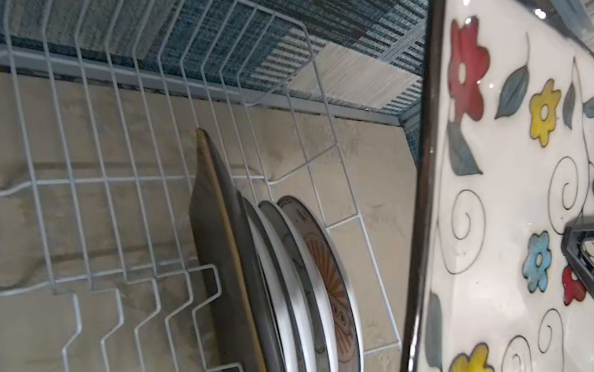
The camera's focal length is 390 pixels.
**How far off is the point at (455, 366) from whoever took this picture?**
6.3 inches

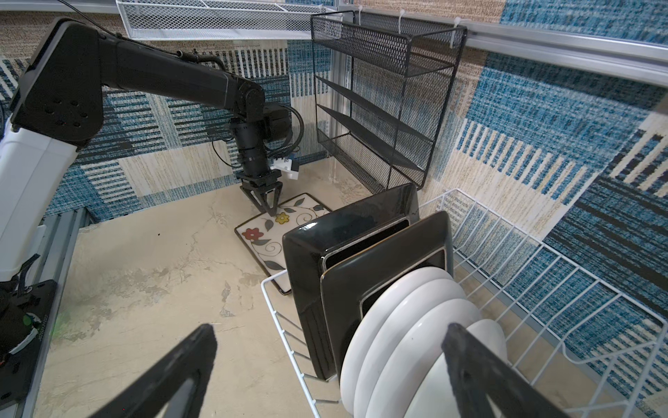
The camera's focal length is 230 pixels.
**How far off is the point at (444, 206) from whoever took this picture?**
22.2 inches

